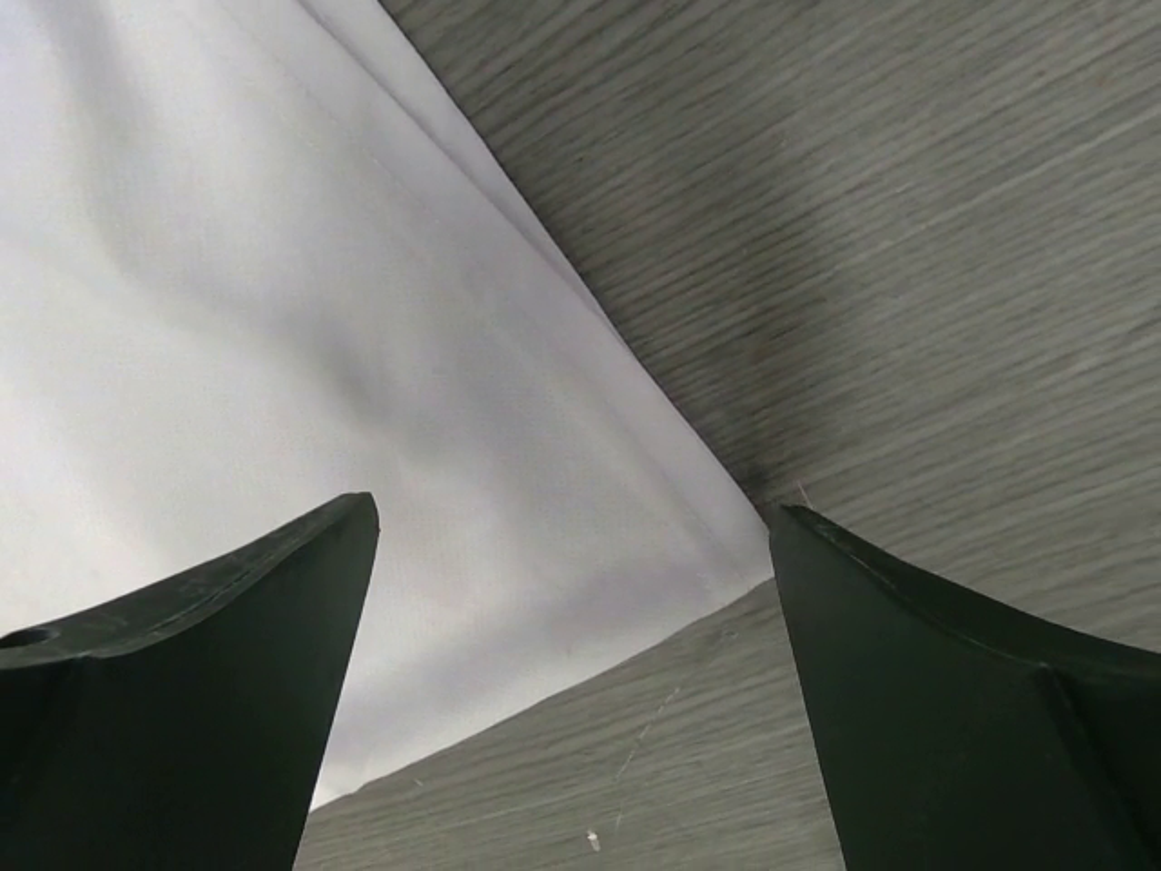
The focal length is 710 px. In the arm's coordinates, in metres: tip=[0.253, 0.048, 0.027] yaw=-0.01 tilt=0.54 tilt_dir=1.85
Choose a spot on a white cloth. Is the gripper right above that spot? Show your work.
White cloth: pixel (283, 291)
Spot straight below the gripper: (582, 489)
Gap right in the image ≈ -0.066 m
Gap up in the image ≈ 0.043 m
Image right, in the arm's axes = (cos(yaw), sin(yaw)) = (cos(-0.01), sin(-0.01)) = (1.000, -0.010)
Image up, in the arm's axes = (-sin(yaw), cos(yaw)) = (0.010, 1.000)
Move = gap right * image right + gap up * image up = -0.066 * (1.000, -0.010) + 0.043 * (0.010, 1.000) = (-0.066, 0.044) m
Goal = tip + move = (0.253, 0.048) + (-0.066, 0.044) = (0.187, 0.092) m
Distance to move = sqrt((-0.066)^2 + 0.044^2) = 0.079 m
Lined up (within 0.02 m)? 0.079 >= 0.02, so no
